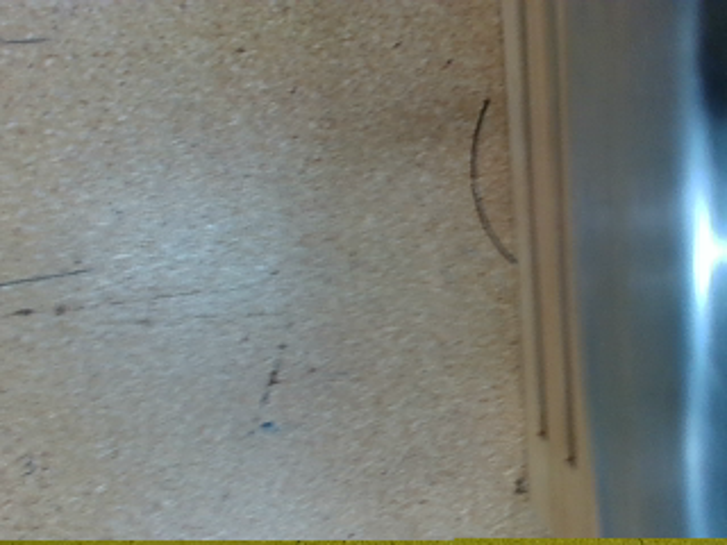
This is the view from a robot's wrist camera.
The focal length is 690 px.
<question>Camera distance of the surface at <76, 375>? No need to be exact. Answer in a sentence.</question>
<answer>The estimated depth of the surface at <76, 375> from the camera is 27 cm.</answer>
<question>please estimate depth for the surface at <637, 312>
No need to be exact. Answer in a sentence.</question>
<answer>Relative to the camera, the surface at <637, 312> sits at a depth of 23 cm.</answer>
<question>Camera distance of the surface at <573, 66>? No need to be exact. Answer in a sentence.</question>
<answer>The surface at <573, 66> has a depth from the camera of 22 cm.</answer>
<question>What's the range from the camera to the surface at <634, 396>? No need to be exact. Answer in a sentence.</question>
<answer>The range from the camera to the surface at <634, 396> is 23 cm.</answer>
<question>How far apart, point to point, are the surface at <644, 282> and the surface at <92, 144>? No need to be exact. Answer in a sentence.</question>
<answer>Measured in 3D, the distance from the surface at <644, 282> to the surface at <92, 144> is 20 cm.</answer>
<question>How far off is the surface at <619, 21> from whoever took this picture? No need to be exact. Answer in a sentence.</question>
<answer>The distance from the camera to the surface at <619, 21> is 21 cm.</answer>
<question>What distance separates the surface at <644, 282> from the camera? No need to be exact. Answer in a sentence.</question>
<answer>The camera is separated from the surface at <644, 282> by 22 cm.</answer>
